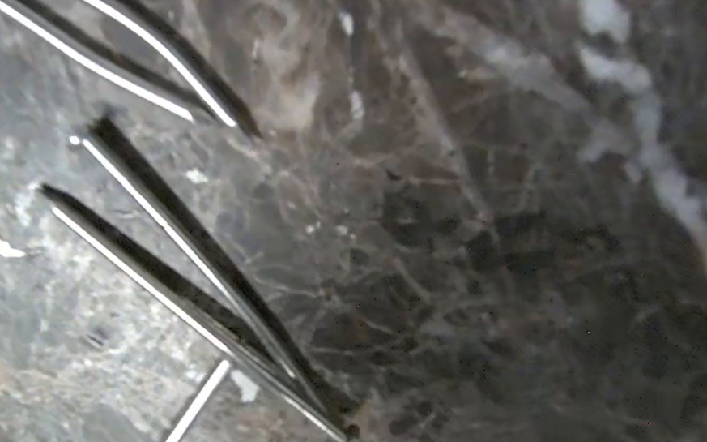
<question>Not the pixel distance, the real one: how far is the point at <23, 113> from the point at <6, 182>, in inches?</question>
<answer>0.5 in</answer>
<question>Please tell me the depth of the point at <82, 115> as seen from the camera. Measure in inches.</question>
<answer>3.6 in</answer>
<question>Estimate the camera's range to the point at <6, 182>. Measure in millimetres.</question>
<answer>93 mm</answer>
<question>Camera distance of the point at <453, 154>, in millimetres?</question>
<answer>97 mm</answer>
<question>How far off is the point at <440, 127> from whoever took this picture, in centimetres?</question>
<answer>9.5 cm</answer>
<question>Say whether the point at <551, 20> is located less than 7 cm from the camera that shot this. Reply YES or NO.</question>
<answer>NO</answer>
